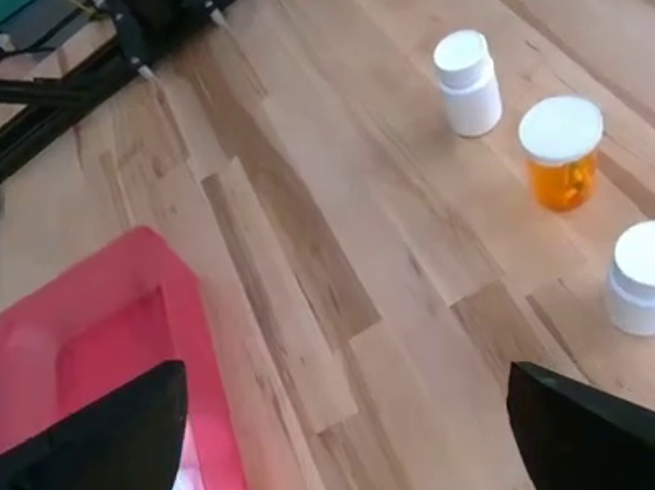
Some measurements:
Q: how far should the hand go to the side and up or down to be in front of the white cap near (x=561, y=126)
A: Right by 13.9 cm / up by 3.6 cm.
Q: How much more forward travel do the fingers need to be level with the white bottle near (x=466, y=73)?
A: 29.0 cm.
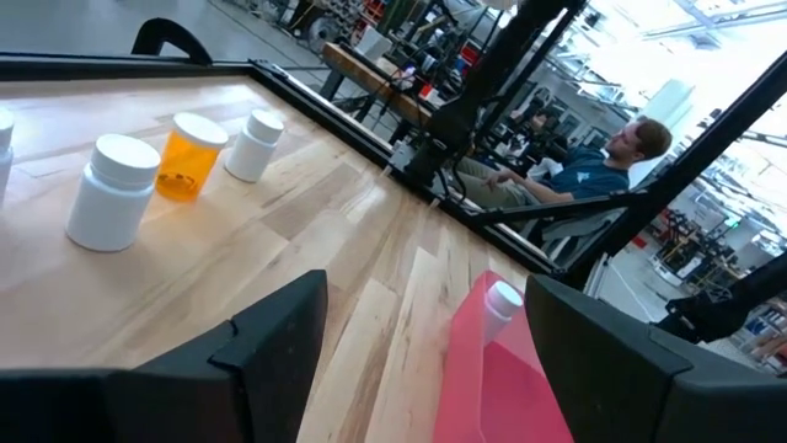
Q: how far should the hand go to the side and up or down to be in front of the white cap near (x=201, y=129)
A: Left by 17.5 cm / up by 1.7 cm.
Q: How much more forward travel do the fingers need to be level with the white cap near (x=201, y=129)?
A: 24.2 cm.
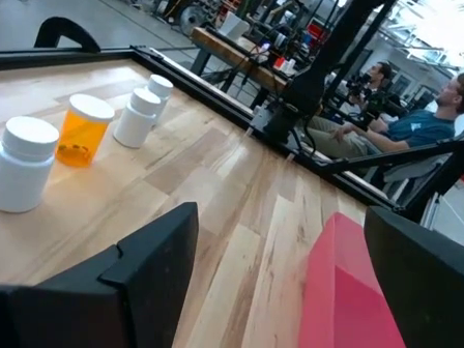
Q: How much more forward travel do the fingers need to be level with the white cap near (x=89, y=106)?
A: 24.2 cm.
